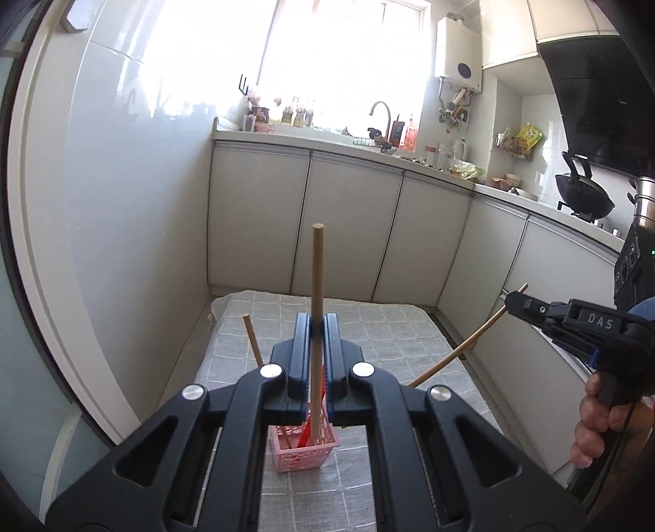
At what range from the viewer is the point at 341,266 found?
1.141m

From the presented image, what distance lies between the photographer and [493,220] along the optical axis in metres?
0.975

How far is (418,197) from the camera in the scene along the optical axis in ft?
3.516

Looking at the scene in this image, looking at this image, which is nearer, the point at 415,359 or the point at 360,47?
the point at 415,359

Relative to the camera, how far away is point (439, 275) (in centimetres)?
127.5

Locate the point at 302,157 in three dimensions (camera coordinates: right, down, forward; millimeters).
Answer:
(-95, -422, 911)

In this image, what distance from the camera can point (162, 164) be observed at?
0.488 metres

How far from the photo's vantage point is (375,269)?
1.185 metres

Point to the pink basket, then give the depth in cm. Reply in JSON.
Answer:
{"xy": [305, 450], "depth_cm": 22.8}

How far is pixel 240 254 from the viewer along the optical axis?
102.5cm

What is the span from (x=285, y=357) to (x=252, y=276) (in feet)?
3.409

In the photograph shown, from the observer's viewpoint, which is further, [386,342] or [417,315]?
[417,315]

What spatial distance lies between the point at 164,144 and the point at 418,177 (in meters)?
0.992

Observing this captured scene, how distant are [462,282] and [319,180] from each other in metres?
0.866

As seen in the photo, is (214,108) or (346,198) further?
(346,198)

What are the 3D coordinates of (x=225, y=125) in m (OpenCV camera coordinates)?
(-0.418, -0.582, 0.863)

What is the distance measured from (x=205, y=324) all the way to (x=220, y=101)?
2.970 feet

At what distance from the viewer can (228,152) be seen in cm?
84.5

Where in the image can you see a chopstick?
(317,266)
